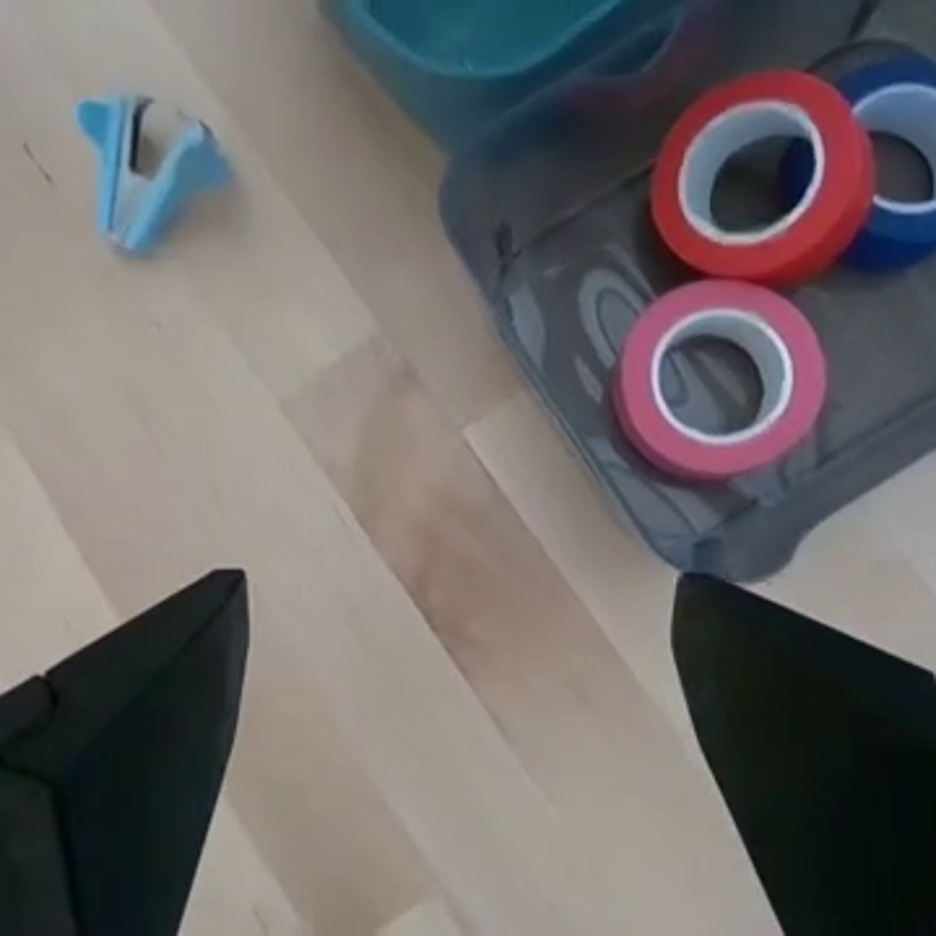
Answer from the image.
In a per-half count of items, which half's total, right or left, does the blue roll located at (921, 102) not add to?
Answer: Left
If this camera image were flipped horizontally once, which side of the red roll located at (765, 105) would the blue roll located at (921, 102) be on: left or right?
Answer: Left
